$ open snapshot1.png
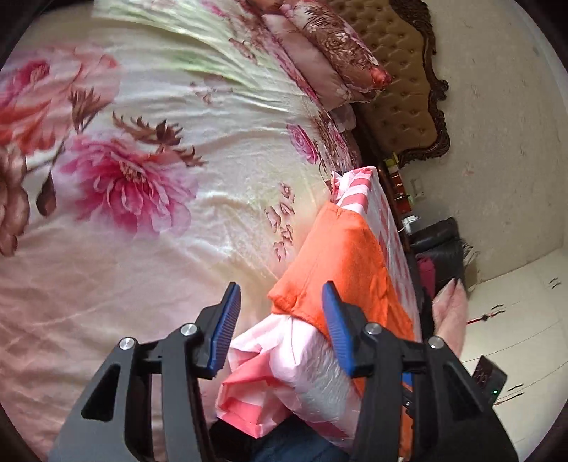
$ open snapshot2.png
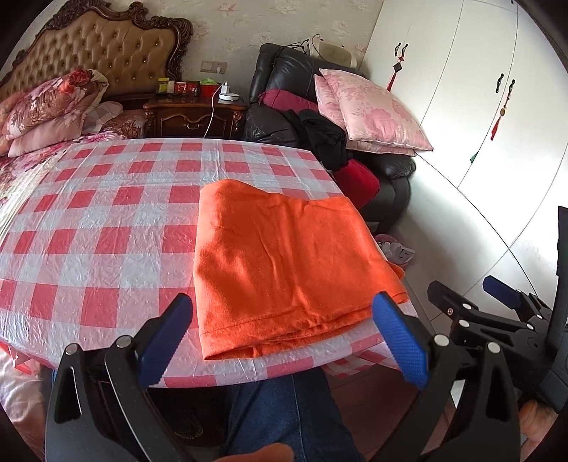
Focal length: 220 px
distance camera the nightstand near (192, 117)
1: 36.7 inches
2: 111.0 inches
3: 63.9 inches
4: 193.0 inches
1
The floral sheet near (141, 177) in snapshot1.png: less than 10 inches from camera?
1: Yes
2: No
1
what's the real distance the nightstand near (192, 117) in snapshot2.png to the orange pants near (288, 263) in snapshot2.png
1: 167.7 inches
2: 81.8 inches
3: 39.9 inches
3
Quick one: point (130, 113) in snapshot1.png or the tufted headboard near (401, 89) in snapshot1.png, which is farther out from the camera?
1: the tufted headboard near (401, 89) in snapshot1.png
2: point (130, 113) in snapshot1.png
1
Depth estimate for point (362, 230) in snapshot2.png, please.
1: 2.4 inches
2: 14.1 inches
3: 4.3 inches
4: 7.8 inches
2
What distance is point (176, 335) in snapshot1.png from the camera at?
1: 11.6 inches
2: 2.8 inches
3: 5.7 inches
2
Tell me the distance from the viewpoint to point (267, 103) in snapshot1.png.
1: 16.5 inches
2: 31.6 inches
1
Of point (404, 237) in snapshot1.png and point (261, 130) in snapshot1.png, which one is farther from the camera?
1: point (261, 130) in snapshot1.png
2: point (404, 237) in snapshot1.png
2
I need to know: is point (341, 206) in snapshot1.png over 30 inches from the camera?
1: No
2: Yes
1
